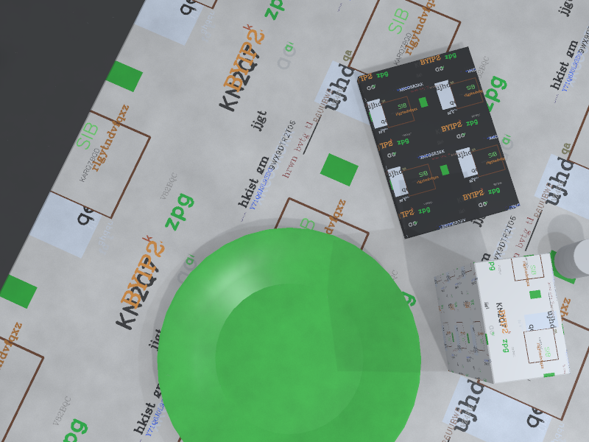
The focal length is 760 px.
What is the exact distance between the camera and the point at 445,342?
747mm

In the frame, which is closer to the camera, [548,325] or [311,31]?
[548,325]

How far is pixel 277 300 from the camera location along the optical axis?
2.478ft

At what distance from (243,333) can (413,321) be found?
0.167 metres

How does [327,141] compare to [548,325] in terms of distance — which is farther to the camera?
[327,141]

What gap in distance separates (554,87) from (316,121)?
0.826 feet

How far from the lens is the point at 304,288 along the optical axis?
75.7 cm

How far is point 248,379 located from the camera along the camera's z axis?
745mm

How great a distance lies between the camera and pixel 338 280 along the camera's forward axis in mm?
753

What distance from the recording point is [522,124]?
0.784 metres

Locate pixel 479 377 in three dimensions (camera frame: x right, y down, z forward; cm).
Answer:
(15.2, 12.8, 62.1)

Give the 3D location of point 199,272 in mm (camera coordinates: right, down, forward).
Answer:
(-93, 50, 741)

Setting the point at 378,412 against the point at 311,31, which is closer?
the point at 378,412

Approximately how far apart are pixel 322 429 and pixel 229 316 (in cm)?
14.2

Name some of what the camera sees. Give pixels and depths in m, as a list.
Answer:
- box [503,320]: 0.584 m
- book [437,142]: 0.766 m

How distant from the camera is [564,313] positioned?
0.757 meters

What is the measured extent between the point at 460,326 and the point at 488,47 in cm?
30.9

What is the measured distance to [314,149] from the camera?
781 millimetres
